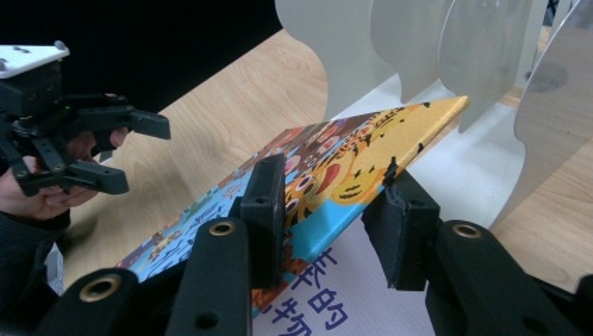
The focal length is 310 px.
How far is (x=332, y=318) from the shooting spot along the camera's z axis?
0.21 m

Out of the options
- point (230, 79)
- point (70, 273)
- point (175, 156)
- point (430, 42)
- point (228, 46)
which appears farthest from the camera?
point (228, 46)

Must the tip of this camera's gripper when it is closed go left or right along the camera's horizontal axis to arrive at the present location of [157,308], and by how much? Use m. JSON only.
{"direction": "left", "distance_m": 0.038}

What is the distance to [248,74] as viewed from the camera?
1.645 ft

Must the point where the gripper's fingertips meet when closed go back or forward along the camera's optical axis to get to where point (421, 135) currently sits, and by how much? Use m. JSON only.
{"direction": "back", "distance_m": 0.022}

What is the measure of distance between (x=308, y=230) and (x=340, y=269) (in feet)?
0.52

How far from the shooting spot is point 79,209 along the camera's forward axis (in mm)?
420

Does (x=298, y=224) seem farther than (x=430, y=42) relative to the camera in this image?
No

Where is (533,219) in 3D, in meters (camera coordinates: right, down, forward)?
(0.173, 0.037, 0.219)

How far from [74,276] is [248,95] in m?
0.31

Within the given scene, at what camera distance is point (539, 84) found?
125mm

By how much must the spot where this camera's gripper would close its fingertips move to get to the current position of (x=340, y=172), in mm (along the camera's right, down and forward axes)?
(8, -5, 2)

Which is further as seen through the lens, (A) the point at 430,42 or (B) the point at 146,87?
(B) the point at 146,87

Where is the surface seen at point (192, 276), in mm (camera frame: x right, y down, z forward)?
(-20, 20, 57)

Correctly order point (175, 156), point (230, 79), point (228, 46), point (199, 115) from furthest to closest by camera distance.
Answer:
point (228, 46)
point (230, 79)
point (199, 115)
point (175, 156)

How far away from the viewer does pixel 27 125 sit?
0.25 meters

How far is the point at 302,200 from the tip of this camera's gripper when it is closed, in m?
0.01

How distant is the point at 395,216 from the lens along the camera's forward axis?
3.07 inches

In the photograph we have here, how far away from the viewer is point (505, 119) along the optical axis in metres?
0.28

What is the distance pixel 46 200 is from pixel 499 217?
40.2 cm

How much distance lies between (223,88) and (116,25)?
452 millimetres

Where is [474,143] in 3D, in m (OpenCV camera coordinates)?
(0.162, -0.022, 0.275)

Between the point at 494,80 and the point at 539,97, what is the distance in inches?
5.55

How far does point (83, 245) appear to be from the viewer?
36.8 centimetres

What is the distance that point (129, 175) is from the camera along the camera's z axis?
43.1cm

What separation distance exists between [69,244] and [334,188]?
1.361 feet

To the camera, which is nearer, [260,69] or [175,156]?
[175,156]
